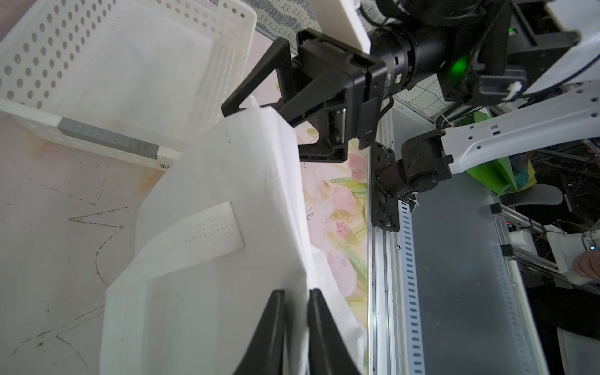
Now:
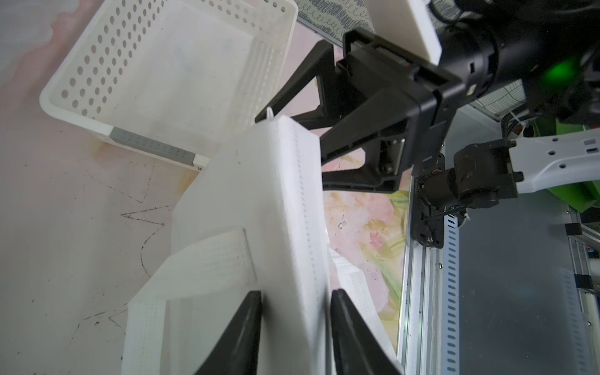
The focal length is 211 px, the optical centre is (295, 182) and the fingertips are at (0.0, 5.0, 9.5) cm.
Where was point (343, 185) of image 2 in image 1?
[302, 155]
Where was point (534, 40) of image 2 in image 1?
[438, 40]
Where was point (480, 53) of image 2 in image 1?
[401, 50]
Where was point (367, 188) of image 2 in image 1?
[321, 157]
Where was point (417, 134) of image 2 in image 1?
[354, 104]
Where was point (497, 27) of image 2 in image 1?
[412, 30]
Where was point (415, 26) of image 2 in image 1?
[349, 23]
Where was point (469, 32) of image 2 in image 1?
[392, 33]
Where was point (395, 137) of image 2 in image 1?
[338, 107]
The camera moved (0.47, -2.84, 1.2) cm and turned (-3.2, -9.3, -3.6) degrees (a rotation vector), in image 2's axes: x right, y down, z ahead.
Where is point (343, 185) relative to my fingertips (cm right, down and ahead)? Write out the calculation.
Match in image 1: (302, 155)
Lens distortion: small
Without the rotation = (302, 155) rotated by (3.2, 9.3, 3.6) degrees = (339, 144)
Parallax in y = 144 - 185 = -41 px
Pixels from centre = 144 - 182 = -38 px
Depth = (focal length * move down - pixels from centre * move ahead) / parallax = (211 * (-2.84) - (-38) * 1.2) / (-41) = (-599.24 - (-45.6)) / (-41) = -553.64 / (-41) = 13.5 cm
Right of the camera = (x - centre x) * depth / focal length = (343 - 295) * 13.5 / 211 = 3.1 cm
Down from the camera = (y - centre y) * depth / focal length = (185 - 182) * 13.5 / 211 = 0.2 cm
Offset = (right, down, depth) - fingertips = (3.1, 0.2, 13.5) - (0.0, 5.0, 9.5) = (3.1, -4.8, 4.0) cm
Between the fingers? no
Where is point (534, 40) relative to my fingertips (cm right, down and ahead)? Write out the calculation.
Match in image 1: (438, 40)
Lens distortion: small
Without the rotation = (438, 40) rotated by (3.2, 9.3, 3.6) degrees = (514, 12)
Parallax in y = 12 - 40 = -28 px
Pixels from centre = 12 - 182 = -170 px
Depth = (focal length * move down - pixels from centre * move ahead) / parallax = (211 * (-2.84) - (-170) * 1.2) / (-28) = (-599.24 - (-204)) / (-28) = -395.24 / (-28) = 14.1 cm
Right of the camera ~ 16.1 cm
Down from the camera ~ -9.0 cm
Offset = (right, down, depth) - fingertips = (16.1, -9.0, 14.1) - (0.0, 5.0, 9.5) = (16.1, -14.0, 4.6) cm
Between the fingers? no
